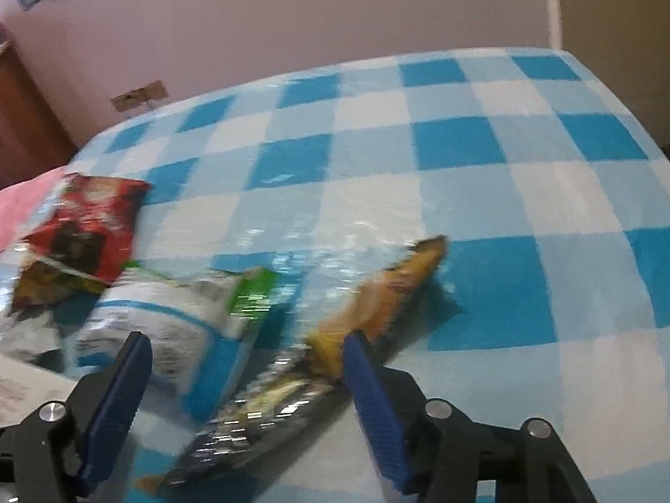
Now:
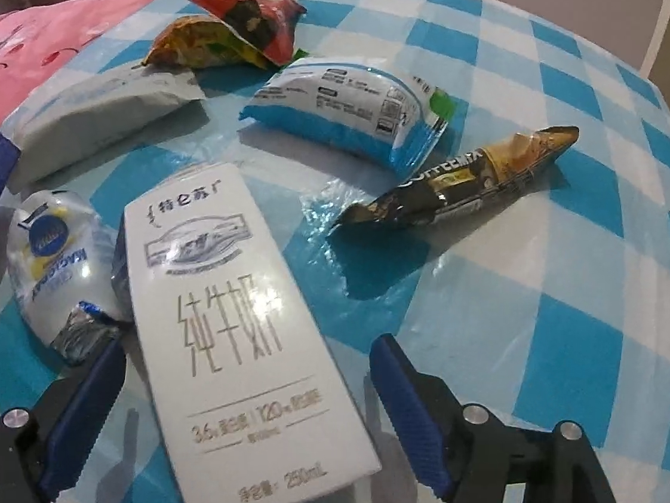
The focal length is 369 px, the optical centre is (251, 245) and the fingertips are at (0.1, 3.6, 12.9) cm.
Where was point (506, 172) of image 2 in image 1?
[342, 357]
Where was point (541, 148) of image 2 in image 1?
[394, 294]
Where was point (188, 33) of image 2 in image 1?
[34, 273]
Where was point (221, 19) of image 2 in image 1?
[47, 256]
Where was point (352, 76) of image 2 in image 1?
[131, 320]
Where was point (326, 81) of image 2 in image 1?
[110, 332]
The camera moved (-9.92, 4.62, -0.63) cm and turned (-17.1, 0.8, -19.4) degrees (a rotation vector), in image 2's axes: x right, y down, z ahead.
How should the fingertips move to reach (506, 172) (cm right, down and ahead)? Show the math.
In image 1: (342, 357)
Lens distortion: too large to triangulate
Depth ~ 14.4 cm
Right of the camera ~ 12.3 cm
Down from the camera ~ -3.5 cm
From the fingertips = (right, down, depth) - fingertips = (12.3, -3.5, 14.4) - (0.1, 3.6, 12.9) = (12.2, -7.1, 1.5) cm
Would the fingertips close on that exact spot? no
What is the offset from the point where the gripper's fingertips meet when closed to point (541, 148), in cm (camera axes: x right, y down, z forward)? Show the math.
In image 1: (394, 294)
Lens distortion: too large to triangulate
Depth ~ 14.1 cm
Right of the camera ~ 14.9 cm
Down from the camera ~ -5.0 cm
From the fingertips = (right, down, depth) - fingertips = (14.9, -5.0, 14.1) - (0.1, 3.6, 12.9) = (14.8, -8.6, 1.2) cm
Would the fingertips close on that exact spot? no
